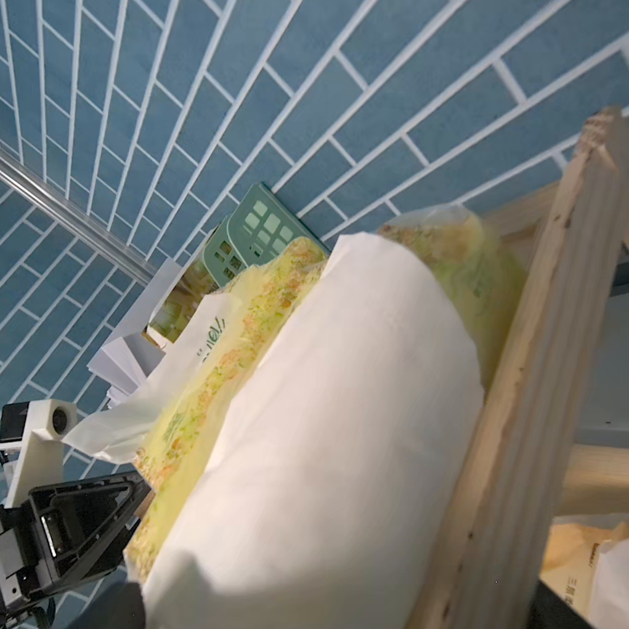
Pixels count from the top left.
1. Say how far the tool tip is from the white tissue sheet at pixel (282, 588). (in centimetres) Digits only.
2.0
